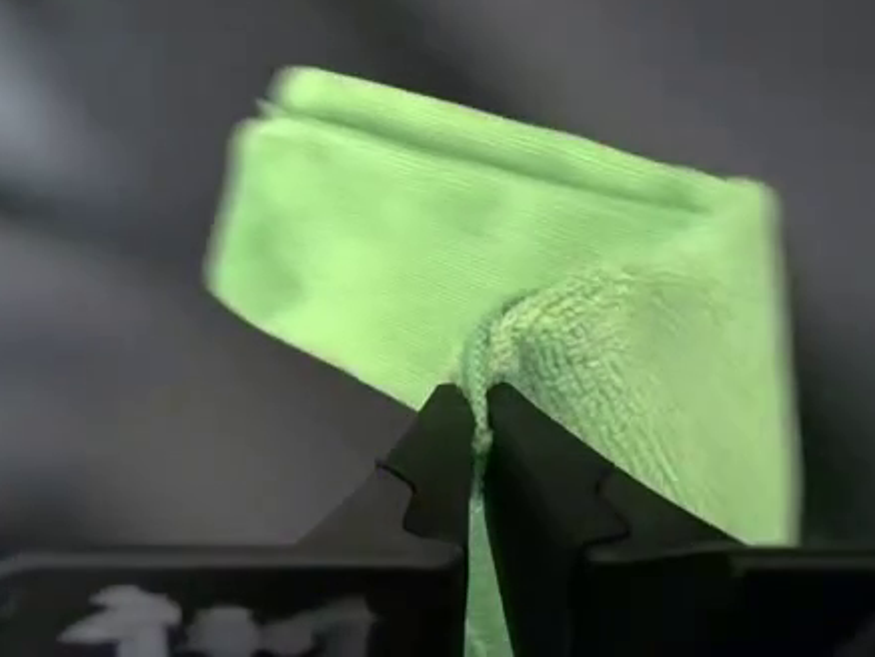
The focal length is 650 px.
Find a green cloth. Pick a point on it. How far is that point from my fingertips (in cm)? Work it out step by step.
Where the fingertips would meet: at (470, 409), depth: about 10.9 cm
Green cloth: at (457, 247), depth: about 22.9 cm
Forward = object depth - fingertip depth = 22.9 - 10.9 = 12.0 cm
Right of the fingertips: about 0.7 cm
Down from the fingertips: about -3.7 cm
Total distance = sqrt(forward^2 + right^2 + down^2) = sqrt(12.0^2 + 0.7^2 + (-3.7)^2) = 12.6 cm
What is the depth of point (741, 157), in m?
0.19
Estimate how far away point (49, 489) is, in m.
0.34
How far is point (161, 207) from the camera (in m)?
0.31
